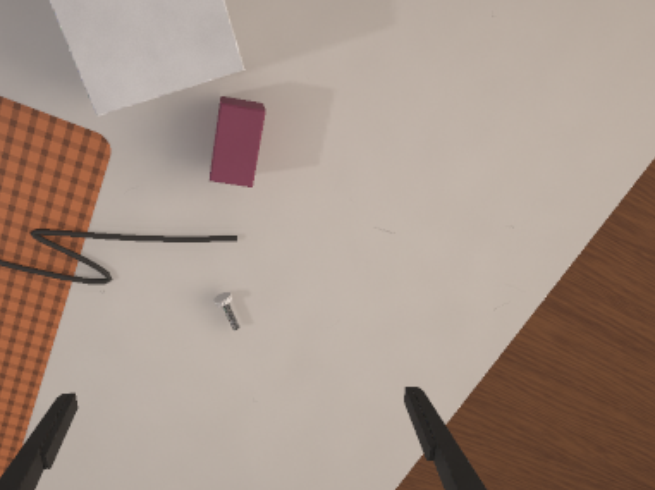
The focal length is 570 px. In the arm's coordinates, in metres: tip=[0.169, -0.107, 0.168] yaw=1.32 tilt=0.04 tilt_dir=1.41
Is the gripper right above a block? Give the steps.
Block: at (238, 141)
Going straight down, the gripper lands at: (232, 153)
Error right in the picture: about 0.003 m
Error up in the picture: about 0.007 m
Picture right, in the arm's axes = (cos(yaw), sin(yaw)) = (cos(1.32), sin(1.32)) = (0.248, 0.969)
Picture up, in the arm's axes = (-sin(yaw), cos(yaw)) = (-0.969, 0.248)
Move = error right * picture right + error up * picture up = 0.003 * (0.248, 0.969) + 0.007 * (-0.969, 0.248) = (-0.006, 0.005) m
Target = tip + move = (0.169, -0.107) + (-0.006, 0.005) = (0.163, -0.102) m
Distance to move = sqrt((-0.006)^2 + 0.005^2) = 0.008 m
Lined up (within 0.02 m)? 0.008 < 0.02, so yes
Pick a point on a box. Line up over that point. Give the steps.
Box: at (141, 9)
Going straight down, the gripper lands at: (232, 153)
Error right in the picture: about -0.045 m
Error up in the picture: about 0.083 m
Picture right, in the arm's axes = (cos(yaw), sin(yaw)) = (cos(1.32), sin(1.32)) = (0.248, 0.969)
Picture up, in the arm's axes = (-sin(yaw), cos(yaw)) = (-0.969, 0.248)
Move = error right * picture right + error up * picture up = -0.045 * (0.248, 0.969) + 0.083 * (-0.969, 0.248) = (-0.092, -0.023) m
Target = tip + move = (0.169, -0.107) + (-0.092, -0.023) = (0.077, -0.130) m
Distance to move = sqrt((-0.092)^2 + (-0.023)^2) = 0.095 m
Already lined up (within 0.02 m)? 0.095 >= 0.02, so no
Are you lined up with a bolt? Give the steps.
Bolt: at (224, 303)
Going straight down, the gripper lands at: (232, 153)
Error right in the picture: about -0.009 m
Error up in the picture: about -0.118 m
Picture right, in the arm's axes = (cos(yaw), sin(yaw)) = (cos(1.32), sin(1.32)) = (0.248, 0.969)
Picture up, in the arm's axes = (-sin(yaw), cos(yaw)) = (-0.969, 0.248)
Move = error right * picture right + error up * picture up = -0.009 * (0.248, 0.969) + (-0.118) * (-0.969, 0.248) = (0.112, -0.038) m
Target = tip + move = (0.169, -0.107) + (0.112, -0.038) = (0.281, -0.145) m
Distance to move = sqrt(0.112^2 + (-0.038)^2) = 0.118 m
Lined up (within 0.02 m)? 0.118 >= 0.02, so no
